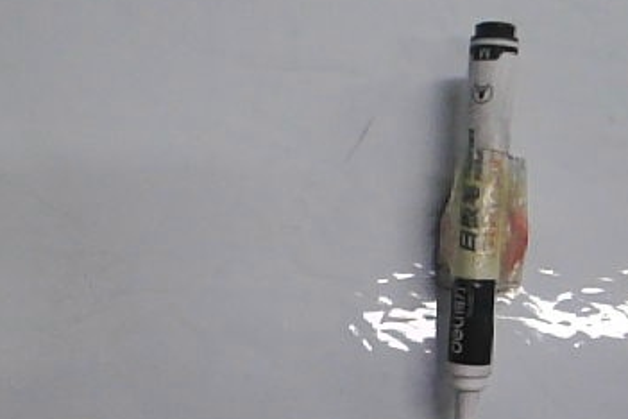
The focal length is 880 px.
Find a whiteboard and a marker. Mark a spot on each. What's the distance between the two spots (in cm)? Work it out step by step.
Whiteboard: at (120, 226), depth ≈ 29.1 cm
Marker: at (476, 226), depth ≈ 27.3 cm
Offset across the image ≈ 11.5 cm
Depth offset = 29.1 - 27.3 = 1.8 cm
Straight-line distance = sqrt(offset across the image^2 + depth offset^2) = sqrt(11.5^2 + 1.8^2) = 11.6 cm
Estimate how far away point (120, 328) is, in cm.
29.2
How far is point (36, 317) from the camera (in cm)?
28.9
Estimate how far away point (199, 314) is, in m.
0.294
